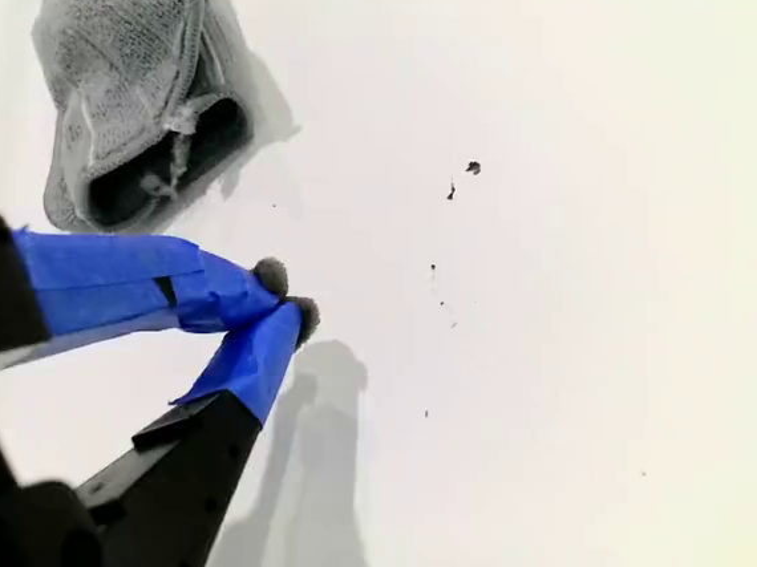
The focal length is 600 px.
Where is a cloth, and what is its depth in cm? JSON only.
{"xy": [141, 56], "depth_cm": 19.0}
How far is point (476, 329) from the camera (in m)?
0.138
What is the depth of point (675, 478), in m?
0.108
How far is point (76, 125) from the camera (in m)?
0.204
